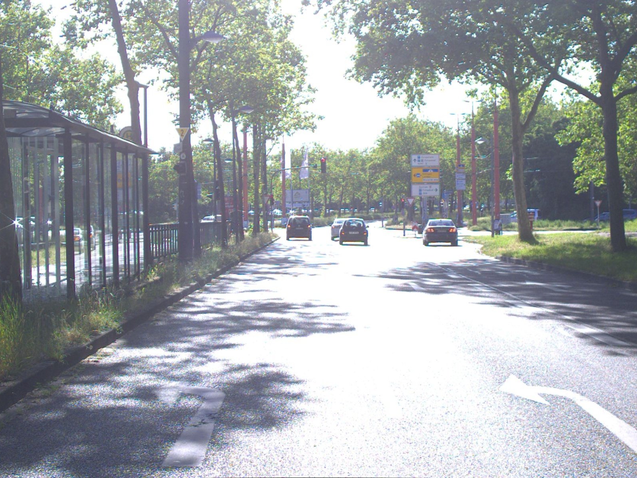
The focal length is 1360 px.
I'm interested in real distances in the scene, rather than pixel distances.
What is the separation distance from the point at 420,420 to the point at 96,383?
3.36m

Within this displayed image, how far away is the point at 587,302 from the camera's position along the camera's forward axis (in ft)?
79.6

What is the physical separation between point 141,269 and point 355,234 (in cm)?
5449

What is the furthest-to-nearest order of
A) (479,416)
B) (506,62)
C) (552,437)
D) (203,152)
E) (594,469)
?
(506,62), (203,152), (479,416), (552,437), (594,469)

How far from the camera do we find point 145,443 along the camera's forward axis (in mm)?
8940

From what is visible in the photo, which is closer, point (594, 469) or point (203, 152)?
point (594, 469)

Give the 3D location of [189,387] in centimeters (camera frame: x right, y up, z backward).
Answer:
(-113, -129, -1192)

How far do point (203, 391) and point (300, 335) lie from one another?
18.4 ft

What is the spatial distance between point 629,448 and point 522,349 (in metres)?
6.45

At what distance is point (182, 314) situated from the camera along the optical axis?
67.8 feet

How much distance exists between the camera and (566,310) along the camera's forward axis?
2207 cm

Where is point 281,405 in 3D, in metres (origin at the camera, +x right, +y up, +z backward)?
(-0.29, -1.31, -10.85)

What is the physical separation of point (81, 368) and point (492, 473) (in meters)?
5.97

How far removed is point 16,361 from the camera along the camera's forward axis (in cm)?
1137

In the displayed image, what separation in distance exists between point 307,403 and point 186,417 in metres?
1.17

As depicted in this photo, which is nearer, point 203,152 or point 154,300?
point 154,300

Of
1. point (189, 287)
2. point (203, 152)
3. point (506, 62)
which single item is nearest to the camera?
point (189, 287)

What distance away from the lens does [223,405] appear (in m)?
10.8

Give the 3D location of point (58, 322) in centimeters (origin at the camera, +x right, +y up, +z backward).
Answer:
(-272, -87, -1426)

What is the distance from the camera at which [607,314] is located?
69.2 ft

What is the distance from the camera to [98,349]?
14.4m

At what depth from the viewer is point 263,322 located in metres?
19.2
